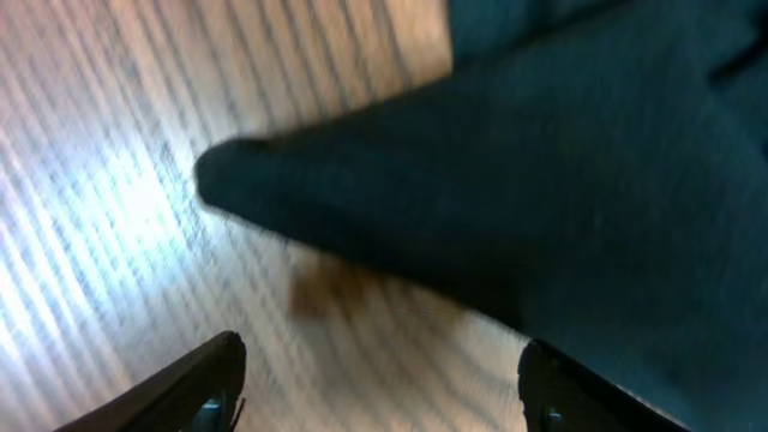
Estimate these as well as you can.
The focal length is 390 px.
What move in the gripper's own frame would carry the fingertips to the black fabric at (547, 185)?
4.5cm to the right, 3.3cm up, 2.9cm forward
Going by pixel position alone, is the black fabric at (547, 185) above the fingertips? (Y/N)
Y
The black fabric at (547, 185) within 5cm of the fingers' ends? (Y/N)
N
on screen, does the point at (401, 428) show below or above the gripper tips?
below
